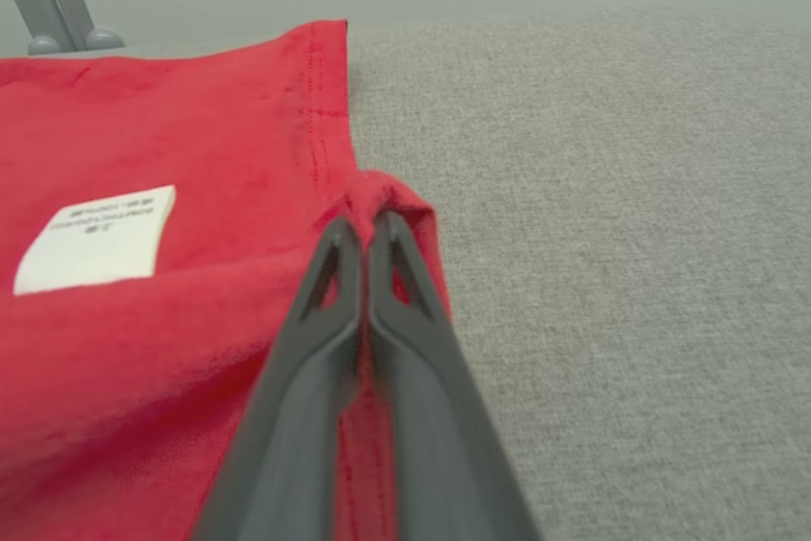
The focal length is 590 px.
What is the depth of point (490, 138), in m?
0.245
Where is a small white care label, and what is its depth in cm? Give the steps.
Position in the image: (100, 237)
Edge pixels: (23, 257), (162, 230)
Apparent span = √((162 − 23)² + (257 − 230)²) = 142 px
Physical span ≈ 4.7 cm
Distance = focal length × physical span / apparent span = 590 × 4.7 / 142 = 19.5 cm
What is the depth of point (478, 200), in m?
0.217
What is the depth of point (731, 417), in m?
0.152
